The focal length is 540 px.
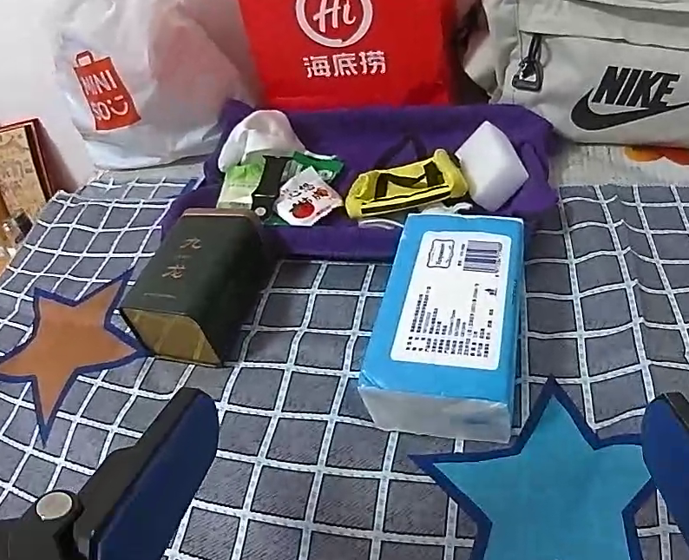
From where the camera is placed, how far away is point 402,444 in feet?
1.091

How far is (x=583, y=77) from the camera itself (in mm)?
474

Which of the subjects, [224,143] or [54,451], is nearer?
[54,451]

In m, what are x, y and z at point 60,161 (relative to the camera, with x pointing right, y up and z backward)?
(-0.573, 0.221, -0.937)

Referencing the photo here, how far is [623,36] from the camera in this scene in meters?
0.443

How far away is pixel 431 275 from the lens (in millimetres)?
353

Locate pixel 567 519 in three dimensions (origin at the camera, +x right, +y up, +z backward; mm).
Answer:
(123, -141, -267)

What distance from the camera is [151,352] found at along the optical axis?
0.430m

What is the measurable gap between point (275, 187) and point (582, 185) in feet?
0.987

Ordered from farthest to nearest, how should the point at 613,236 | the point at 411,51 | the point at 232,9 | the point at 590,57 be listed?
the point at 232,9, the point at 411,51, the point at 590,57, the point at 613,236

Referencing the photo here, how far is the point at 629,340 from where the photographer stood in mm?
334

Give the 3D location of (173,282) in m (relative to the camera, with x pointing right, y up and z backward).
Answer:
(-0.130, -0.003, -0.394)

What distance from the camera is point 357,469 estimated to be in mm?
324

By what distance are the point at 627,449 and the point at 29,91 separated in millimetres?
1049

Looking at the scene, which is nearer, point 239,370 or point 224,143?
point 239,370

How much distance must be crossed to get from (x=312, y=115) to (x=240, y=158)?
0.355ft

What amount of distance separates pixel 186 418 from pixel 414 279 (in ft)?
0.866

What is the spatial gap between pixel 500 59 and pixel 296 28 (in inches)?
8.96

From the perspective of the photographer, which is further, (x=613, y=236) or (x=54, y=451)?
(x=613, y=236)

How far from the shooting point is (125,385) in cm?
41.2

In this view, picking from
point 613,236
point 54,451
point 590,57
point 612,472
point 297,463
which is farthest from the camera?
point 590,57

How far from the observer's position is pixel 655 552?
23.6 cm

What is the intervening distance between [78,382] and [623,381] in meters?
0.431
